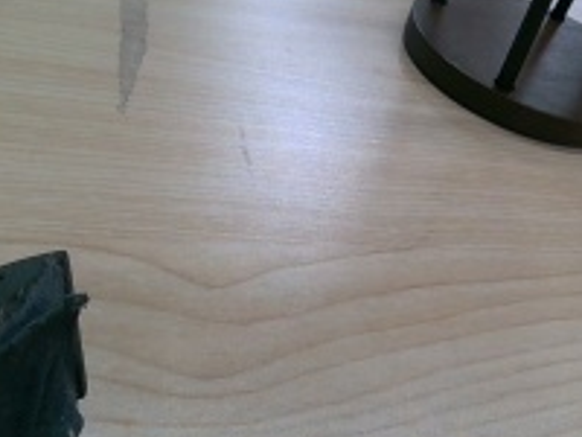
Q1. From the camera, how far is pixel (536, 289)? A rough figure will do. Tell me briefly.
A1. Somewhere near 0.17 m.

Q2. Give the depth of pixel (117, 426) relative to the camera. A rough figure will do. Tell me briefly.
A2. Close to 0.12 m.

Q3. In terms of distance from the camera, does pixel (263, 30) exceed pixel (423, 275)?
A3. Yes.

Q4. Is the camera more than 0.2 m away from pixel (449, 397)?
A4. No.

